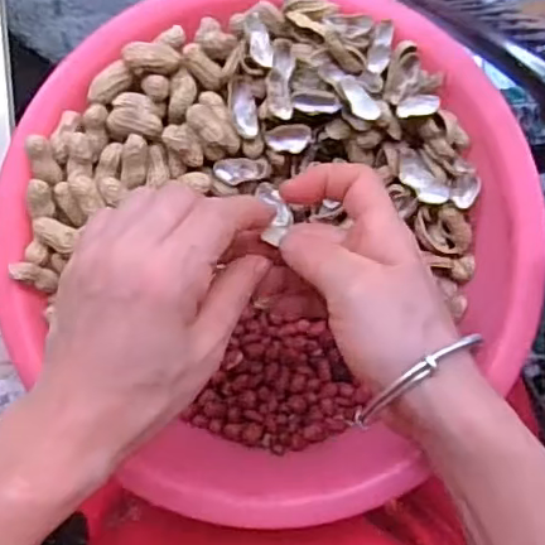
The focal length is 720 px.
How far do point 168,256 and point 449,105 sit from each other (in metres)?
0.179

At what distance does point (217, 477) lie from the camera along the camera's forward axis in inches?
14.10

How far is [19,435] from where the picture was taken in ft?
0.880

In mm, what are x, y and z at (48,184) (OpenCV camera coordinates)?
(-112, -44, 360)

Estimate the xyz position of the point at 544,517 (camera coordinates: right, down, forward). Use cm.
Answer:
(9.8, 8.9, 26.2)

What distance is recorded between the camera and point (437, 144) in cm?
35.9

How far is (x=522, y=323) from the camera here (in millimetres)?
342

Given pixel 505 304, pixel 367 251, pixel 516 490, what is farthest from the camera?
pixel 505 304

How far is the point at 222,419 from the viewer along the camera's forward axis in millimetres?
395

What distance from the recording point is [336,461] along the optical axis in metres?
0.369

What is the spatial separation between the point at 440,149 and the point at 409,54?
1.93 inches

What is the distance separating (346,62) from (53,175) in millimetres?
156

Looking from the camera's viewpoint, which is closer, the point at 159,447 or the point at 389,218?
the point at 389,218

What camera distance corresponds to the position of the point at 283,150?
373mm

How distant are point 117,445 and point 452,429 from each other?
4.88 inches

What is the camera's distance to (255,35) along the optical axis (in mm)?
359

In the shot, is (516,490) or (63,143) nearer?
(516,490)

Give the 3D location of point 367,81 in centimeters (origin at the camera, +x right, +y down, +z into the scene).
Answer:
(4.7, -9.4, 35.3)

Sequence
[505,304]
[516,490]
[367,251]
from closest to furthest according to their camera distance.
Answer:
[516,490] → [367,251] → [505,304]

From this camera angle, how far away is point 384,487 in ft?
1.116

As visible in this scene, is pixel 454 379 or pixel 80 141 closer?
pixel 454 379

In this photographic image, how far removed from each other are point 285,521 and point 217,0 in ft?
0.852

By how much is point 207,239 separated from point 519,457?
14.1 centimetres
